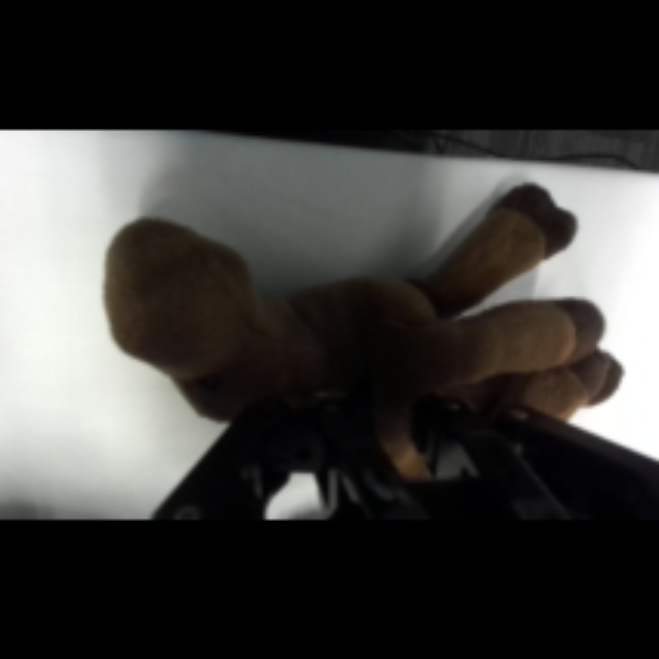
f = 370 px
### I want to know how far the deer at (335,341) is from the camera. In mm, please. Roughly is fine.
Approximately 133mm

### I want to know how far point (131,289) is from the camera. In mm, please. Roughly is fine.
Approximately 97mm

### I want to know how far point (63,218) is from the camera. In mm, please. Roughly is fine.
Approximately 137mm

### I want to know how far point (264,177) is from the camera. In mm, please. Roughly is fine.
Approximately 146mm

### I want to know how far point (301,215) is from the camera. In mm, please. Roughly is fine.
Approximately 152mm

